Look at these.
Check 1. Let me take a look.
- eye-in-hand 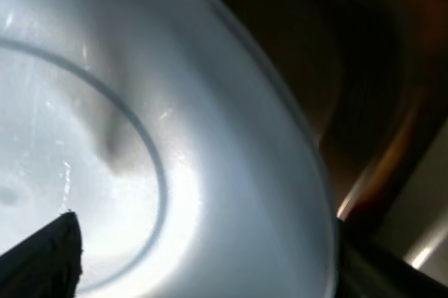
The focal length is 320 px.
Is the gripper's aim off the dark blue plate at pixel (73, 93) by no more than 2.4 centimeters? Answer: no
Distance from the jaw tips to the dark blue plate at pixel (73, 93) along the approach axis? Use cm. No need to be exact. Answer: about 2 centimeters
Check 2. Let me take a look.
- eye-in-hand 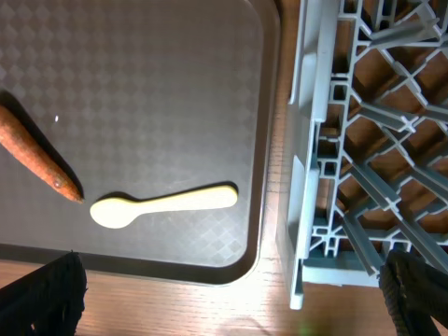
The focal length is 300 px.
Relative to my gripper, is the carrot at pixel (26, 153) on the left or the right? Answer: left
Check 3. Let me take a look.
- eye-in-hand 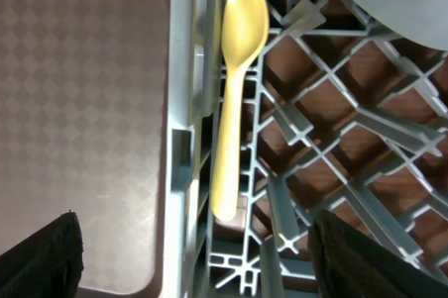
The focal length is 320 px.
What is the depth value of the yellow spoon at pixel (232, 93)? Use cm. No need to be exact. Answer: about 21 centimeters
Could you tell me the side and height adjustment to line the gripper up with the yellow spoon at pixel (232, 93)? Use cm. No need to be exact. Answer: right 3 centimeters / up 0 centimeters
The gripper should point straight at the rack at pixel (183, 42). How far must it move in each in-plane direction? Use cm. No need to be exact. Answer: left 0 centimeters / up 4 centimeters
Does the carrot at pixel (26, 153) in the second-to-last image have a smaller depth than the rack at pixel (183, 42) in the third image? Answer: no
